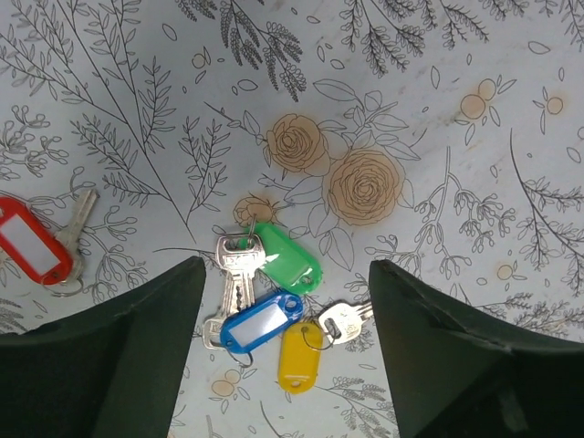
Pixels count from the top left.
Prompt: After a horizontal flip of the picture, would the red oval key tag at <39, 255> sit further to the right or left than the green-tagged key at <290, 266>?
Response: right

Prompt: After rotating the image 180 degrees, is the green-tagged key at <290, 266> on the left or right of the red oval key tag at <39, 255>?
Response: left

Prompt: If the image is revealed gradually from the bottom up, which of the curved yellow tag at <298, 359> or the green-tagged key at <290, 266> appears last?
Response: the green-tagged key

